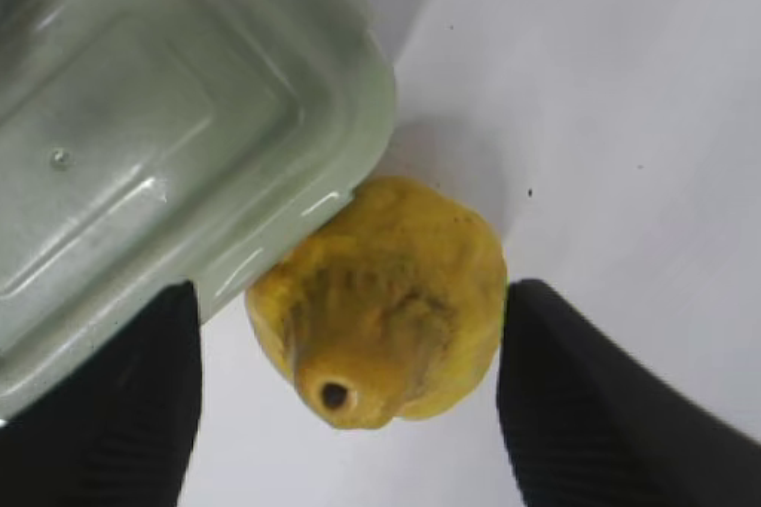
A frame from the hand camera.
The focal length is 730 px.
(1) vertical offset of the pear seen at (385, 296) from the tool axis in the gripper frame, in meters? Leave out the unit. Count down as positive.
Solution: 0.031
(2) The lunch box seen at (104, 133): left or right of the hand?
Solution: left
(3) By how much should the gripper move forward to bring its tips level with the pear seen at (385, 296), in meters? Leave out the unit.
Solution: 0.056
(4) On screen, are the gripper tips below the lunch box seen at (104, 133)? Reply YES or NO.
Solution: YES
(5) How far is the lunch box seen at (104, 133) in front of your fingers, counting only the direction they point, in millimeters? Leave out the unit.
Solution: 67
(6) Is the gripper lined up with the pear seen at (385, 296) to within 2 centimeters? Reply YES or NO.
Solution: NO
